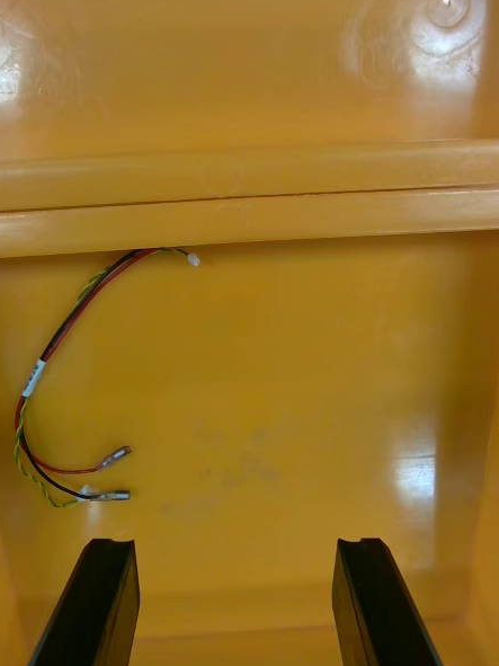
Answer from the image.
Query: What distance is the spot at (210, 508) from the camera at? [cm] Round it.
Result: 27 centimeters.
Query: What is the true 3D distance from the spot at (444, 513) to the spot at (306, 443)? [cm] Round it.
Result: 11 centimeters.
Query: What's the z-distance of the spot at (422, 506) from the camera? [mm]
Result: 279 millimeters.
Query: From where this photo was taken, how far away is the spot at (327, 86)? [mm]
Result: 202 millimeters.
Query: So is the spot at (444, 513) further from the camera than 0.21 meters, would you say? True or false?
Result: True.
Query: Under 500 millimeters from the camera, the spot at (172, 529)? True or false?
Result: True.
